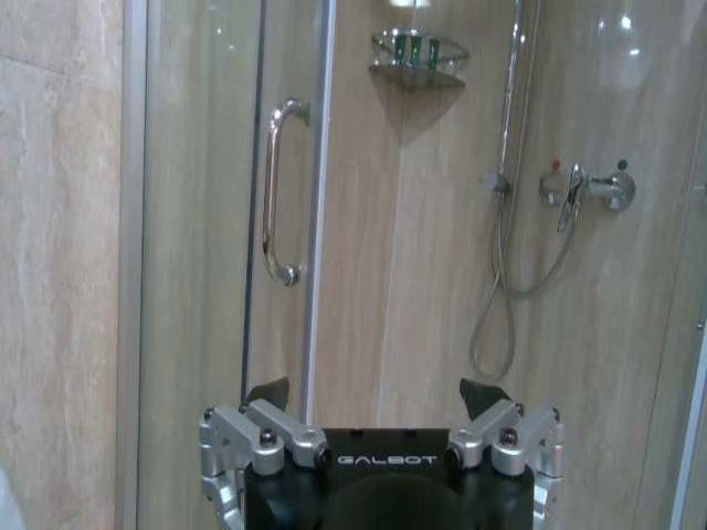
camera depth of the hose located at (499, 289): 105.3 cm
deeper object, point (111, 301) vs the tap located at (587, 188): the tap located at (587, 188)
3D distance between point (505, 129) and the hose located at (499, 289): 34.2 cm
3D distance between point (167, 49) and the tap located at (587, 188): 90.1 cm
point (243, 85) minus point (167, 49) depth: -18.6 cm
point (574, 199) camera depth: 83.4 cm
